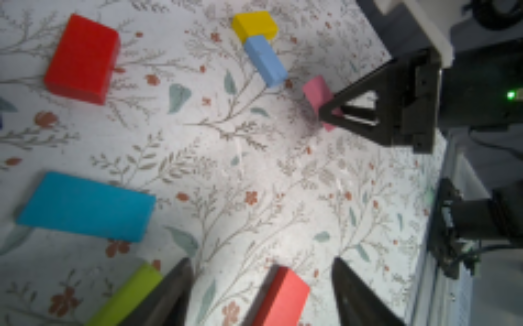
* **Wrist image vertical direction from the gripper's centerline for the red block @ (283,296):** down
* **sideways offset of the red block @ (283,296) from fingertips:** right by 1.8cm
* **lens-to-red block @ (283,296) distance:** 15.1cm
